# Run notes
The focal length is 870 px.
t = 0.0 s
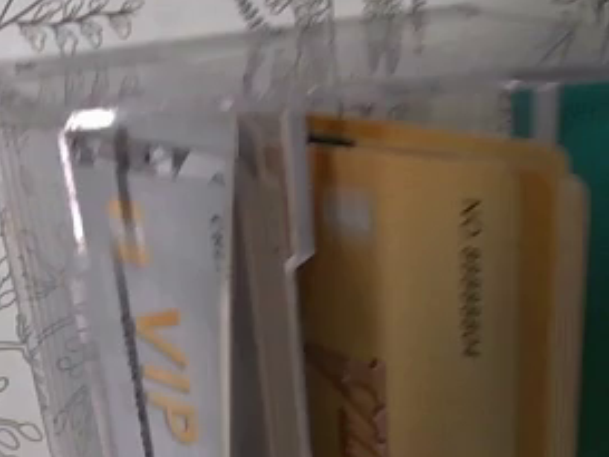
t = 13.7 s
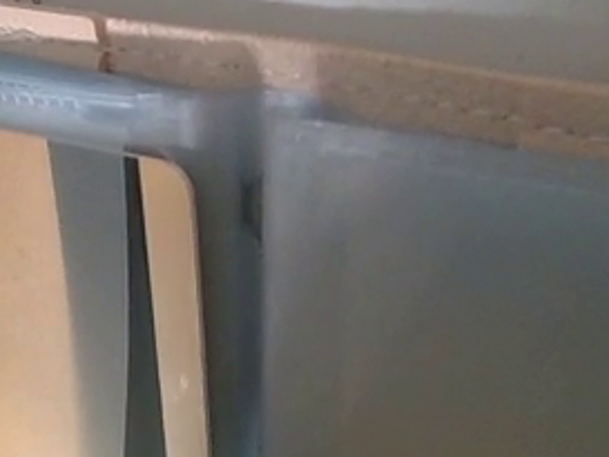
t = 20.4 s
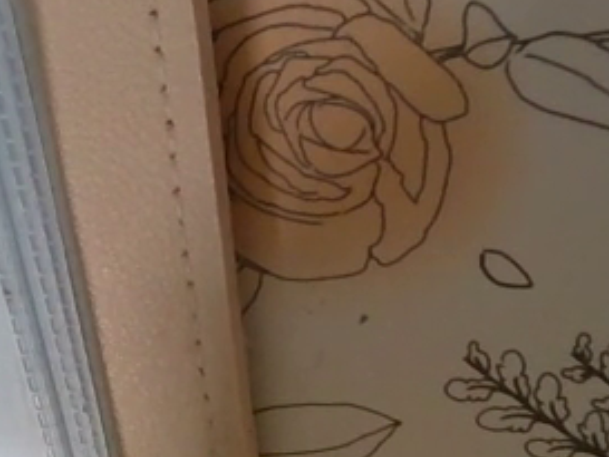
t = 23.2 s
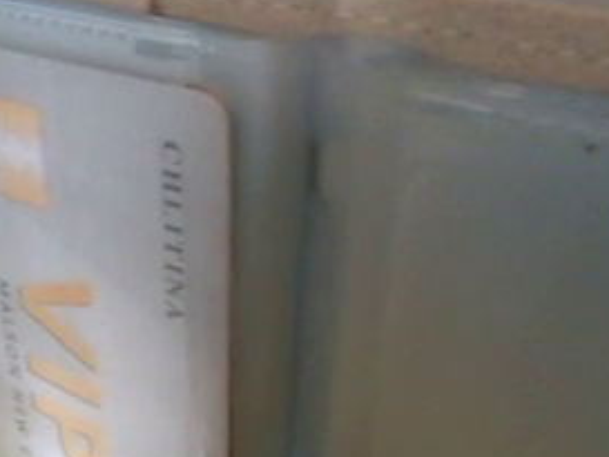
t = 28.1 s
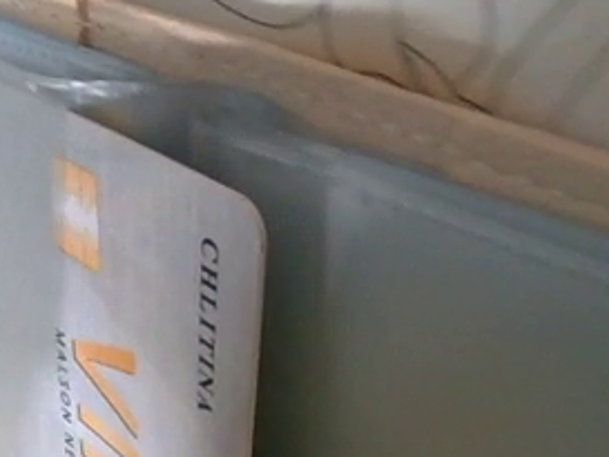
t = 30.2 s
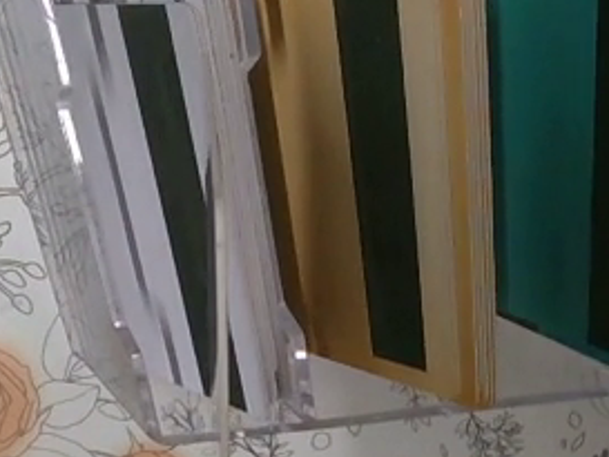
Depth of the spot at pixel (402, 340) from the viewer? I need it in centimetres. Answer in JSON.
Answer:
{"estimate_cm": 17.4}
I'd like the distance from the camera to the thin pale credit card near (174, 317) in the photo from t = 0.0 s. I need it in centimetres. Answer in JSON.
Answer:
{"estimate_cm": 13.4}
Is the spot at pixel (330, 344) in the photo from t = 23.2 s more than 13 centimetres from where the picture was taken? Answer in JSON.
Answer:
{"estimate": false}
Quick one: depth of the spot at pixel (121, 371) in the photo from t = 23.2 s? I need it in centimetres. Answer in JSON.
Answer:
{"estimate_cm": 9.1}
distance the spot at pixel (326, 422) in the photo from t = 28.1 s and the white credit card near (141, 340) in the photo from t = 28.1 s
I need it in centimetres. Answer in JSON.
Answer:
{"estimate_cm": 2.1}
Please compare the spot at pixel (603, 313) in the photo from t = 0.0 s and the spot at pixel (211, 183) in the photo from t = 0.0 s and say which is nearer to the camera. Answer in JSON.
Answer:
{"estimate": "spot at pixel (211, 183) in the photo from t = 0.0 s"}
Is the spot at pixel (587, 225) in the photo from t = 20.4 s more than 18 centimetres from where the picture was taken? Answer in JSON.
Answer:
{"estimate": false}
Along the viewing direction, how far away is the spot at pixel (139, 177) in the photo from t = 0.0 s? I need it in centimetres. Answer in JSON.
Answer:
{"estimate_cm": 13.0}
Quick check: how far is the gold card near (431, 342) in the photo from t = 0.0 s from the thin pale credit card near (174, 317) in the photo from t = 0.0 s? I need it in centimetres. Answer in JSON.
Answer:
{"estimate_cm": 3.9}
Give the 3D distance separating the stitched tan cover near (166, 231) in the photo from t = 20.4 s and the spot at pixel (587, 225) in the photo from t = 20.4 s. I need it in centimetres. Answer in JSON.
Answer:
{"estimate_cm": 3.4}
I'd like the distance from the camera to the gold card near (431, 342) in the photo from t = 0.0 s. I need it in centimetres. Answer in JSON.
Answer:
{"estimate_cm": 13.4}
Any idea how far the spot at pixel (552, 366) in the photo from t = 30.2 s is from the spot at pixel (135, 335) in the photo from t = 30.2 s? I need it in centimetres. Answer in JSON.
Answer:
{"estimate_cm": 12.5}
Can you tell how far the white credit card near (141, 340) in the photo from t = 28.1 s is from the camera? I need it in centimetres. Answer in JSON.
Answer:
{"estimate_cm": 8.9}
